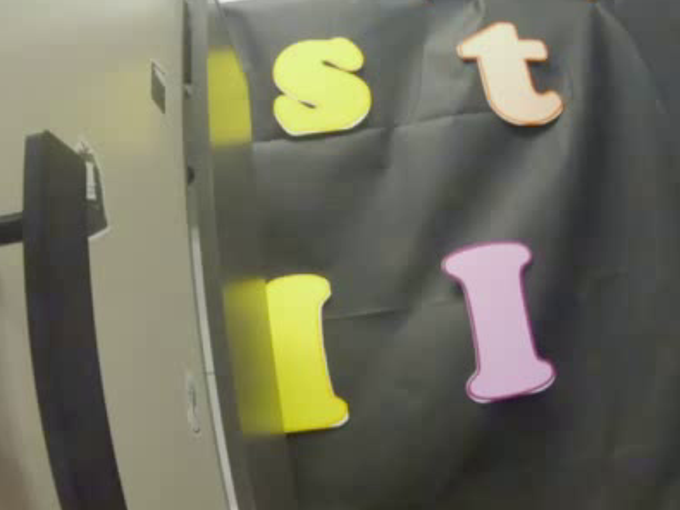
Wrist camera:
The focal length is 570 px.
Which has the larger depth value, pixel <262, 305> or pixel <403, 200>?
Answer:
pixel <403, 200>
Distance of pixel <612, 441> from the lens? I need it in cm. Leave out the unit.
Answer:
77.6
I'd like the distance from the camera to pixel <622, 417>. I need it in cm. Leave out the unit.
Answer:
78.1
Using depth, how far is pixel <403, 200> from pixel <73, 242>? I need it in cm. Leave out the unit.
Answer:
84.3
